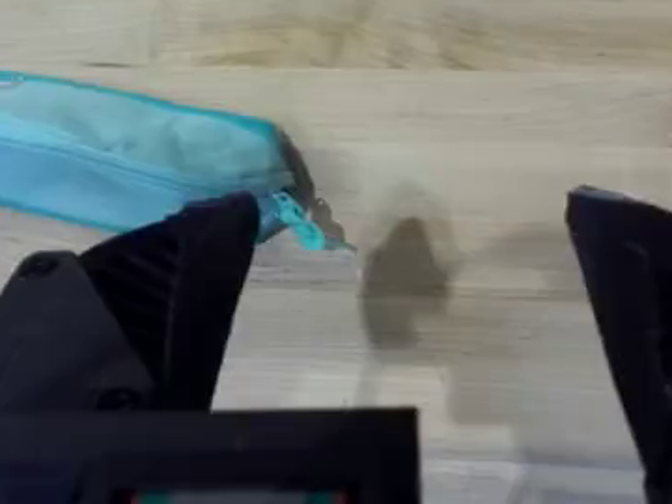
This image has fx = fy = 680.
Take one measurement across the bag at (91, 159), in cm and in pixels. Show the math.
Physical size ≈ 7.9 cm
Opposite edges: (79, 222), (106, 88)
Size in pixels = sqrt((106 - 79)^2 + (222 - 88)^2) = 137 px
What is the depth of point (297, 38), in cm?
42.9
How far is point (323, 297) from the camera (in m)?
0.400
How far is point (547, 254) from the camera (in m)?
0.394
